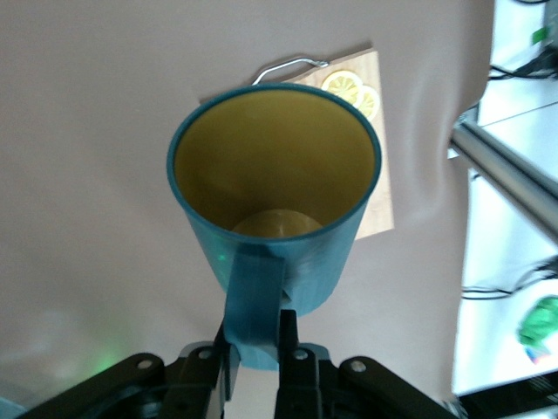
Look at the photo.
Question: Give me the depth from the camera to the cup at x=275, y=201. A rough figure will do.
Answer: Maybe 21 centimetres.

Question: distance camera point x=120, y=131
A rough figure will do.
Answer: Around 46 centimetres.

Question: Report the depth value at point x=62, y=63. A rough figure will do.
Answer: 40 centimetres.

